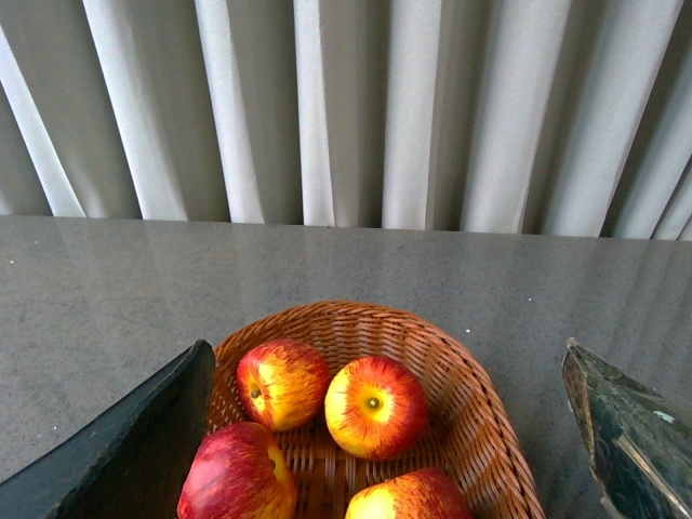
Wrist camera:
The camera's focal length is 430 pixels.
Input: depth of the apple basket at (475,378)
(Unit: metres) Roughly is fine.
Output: The apple basket at (475,378) sits 0.32m from the camera.
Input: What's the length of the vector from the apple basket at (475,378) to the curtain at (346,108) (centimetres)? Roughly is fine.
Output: In the real scene, the apple basket at (475,378) and the curtain at (346,108) are separated by 42cm, point to point.
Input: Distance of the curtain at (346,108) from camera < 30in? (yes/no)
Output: yes
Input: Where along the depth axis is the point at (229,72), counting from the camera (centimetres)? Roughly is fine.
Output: The point at (229,72) has a depth from the camera of 57cm.
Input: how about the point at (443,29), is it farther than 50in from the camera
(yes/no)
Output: no
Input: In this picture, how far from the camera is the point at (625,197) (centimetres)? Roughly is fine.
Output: In this image, the depth of the point at (625,197) is roughly 66cm.
